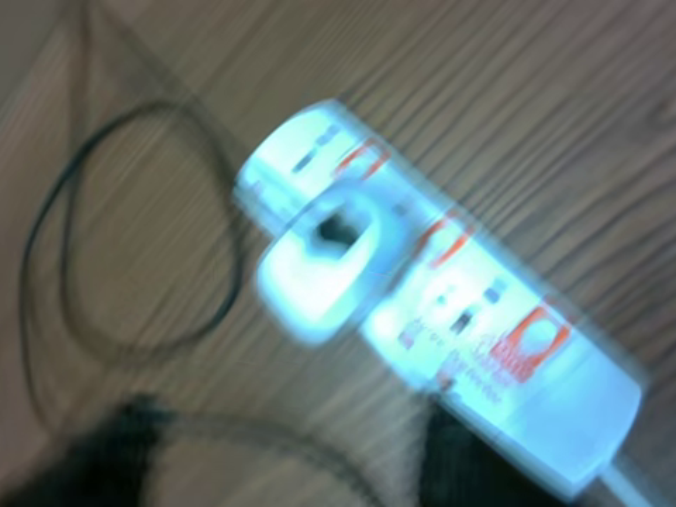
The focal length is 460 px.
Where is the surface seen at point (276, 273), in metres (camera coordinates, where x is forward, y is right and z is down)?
(0.201, -0.027, 0.009)

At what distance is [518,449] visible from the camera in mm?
190

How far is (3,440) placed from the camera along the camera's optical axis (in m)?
0.334

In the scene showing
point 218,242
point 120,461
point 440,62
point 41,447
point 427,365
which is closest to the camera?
point 120,461

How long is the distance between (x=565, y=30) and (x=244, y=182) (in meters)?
0.171

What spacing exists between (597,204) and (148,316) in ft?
0.853

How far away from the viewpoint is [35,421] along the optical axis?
323 millimetres

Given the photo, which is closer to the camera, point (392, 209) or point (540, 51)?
point (392, 209)

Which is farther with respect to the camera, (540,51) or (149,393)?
(149,393)

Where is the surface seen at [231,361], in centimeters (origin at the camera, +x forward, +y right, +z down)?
(26.7, -6.3, 6.4)

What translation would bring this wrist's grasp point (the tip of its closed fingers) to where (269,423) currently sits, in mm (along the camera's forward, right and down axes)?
(159, -30, 61)

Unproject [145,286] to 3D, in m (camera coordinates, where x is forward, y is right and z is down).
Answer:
(0.296, -0.129, 0.022)

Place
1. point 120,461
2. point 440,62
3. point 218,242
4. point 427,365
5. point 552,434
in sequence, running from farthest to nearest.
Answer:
1. point 218,242
2. point 440,62
3. point 427,365
4. point 552,434
5. point 120,461

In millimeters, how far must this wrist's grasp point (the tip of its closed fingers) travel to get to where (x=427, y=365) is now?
121

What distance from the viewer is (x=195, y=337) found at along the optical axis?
0.277 metres

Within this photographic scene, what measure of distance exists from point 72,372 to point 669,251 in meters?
0.357

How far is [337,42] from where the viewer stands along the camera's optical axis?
10.29 inches

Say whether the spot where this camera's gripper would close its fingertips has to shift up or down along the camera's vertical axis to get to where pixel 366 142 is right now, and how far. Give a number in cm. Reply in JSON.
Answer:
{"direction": "up", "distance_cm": 8.9}

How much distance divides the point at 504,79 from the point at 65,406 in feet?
1.145

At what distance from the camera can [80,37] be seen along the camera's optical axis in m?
0.345

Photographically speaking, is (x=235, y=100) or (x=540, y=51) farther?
(x=235, y=100)

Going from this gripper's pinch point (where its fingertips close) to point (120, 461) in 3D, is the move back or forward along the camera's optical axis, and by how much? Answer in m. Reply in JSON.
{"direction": "back", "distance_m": 0.031}

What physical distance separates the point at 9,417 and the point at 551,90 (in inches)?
16.77

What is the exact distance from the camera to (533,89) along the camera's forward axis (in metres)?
0.220

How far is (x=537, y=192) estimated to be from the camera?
0.708 feet

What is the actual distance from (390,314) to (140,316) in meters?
0.179

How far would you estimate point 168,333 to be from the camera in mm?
285
